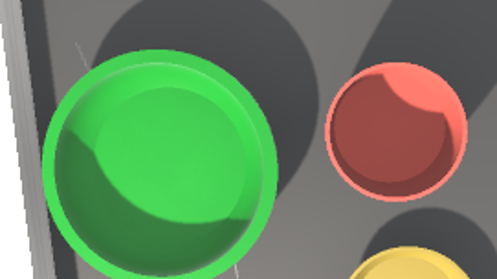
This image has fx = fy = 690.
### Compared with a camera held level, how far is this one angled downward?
82 deg

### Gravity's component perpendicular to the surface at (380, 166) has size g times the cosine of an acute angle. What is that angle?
0 deg

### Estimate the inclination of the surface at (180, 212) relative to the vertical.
90 deg

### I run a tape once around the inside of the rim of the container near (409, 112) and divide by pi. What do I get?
1.7 inches

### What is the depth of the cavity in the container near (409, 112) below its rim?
1.0 inches

